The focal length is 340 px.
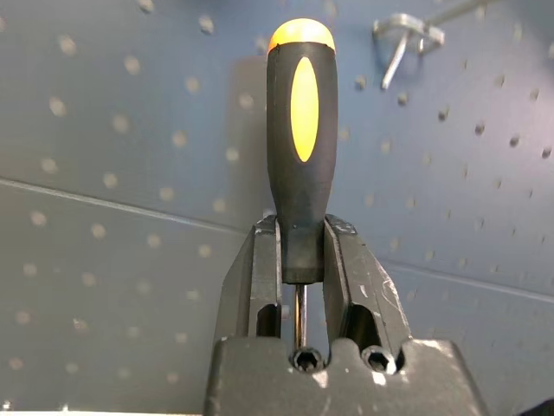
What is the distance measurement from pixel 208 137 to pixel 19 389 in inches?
5.82

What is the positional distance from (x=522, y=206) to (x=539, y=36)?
0.315 ft

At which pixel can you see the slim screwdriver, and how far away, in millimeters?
(299,130), 113 millimeters

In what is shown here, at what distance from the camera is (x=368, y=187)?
7.16 inches

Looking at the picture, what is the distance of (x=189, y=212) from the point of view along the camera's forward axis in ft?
0.524

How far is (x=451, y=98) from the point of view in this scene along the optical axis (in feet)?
0.607

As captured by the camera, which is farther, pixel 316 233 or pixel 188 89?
pixel 188 89

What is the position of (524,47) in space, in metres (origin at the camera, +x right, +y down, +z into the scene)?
(0.138, -0.089, 0.187)

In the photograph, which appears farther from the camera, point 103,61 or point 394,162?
point 394,162

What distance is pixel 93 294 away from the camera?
0.156 metres

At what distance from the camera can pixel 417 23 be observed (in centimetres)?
16.8

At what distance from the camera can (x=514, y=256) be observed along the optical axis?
21.6cm

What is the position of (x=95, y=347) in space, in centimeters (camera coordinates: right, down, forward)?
(-8.6, 6.6, 16.2)

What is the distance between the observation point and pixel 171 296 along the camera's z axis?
0.540 feet

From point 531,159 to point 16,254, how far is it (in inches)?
10.80

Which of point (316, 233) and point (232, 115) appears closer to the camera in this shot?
point (316, 233)

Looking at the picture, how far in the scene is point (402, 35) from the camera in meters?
0.171

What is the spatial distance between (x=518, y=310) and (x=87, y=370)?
0.258m
